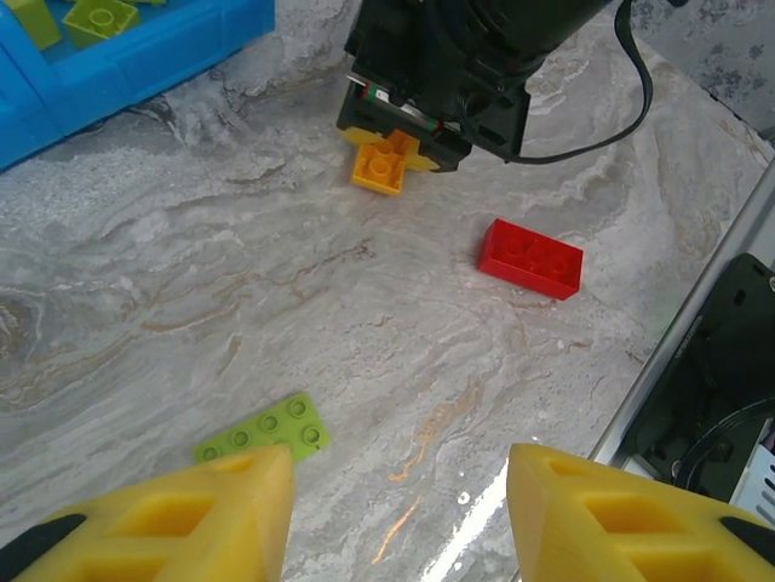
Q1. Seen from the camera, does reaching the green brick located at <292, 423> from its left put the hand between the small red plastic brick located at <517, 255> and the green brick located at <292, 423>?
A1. no

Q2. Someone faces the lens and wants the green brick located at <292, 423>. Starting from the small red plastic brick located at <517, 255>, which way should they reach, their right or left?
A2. right

